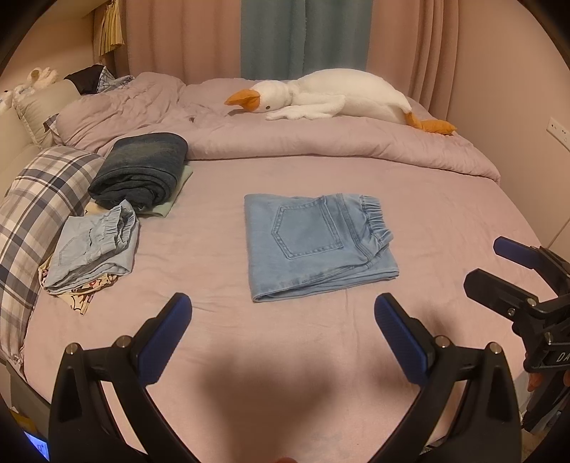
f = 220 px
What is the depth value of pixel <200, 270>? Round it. About 12in from the camera.
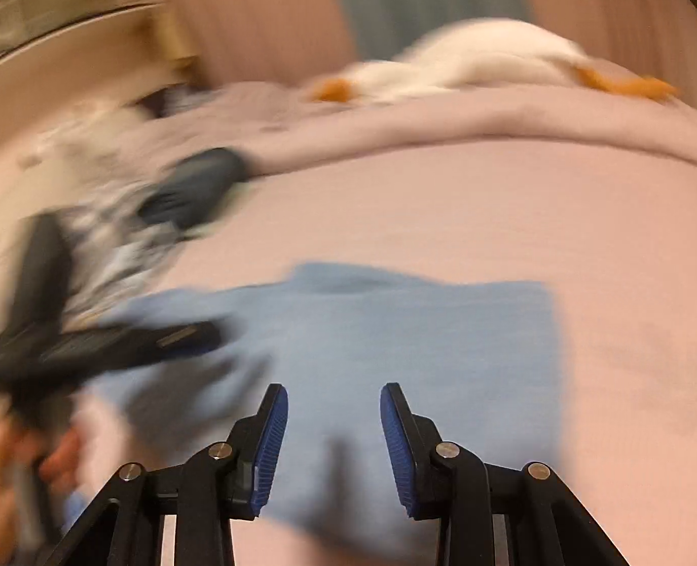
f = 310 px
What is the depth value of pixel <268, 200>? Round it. About 23in from the camera.
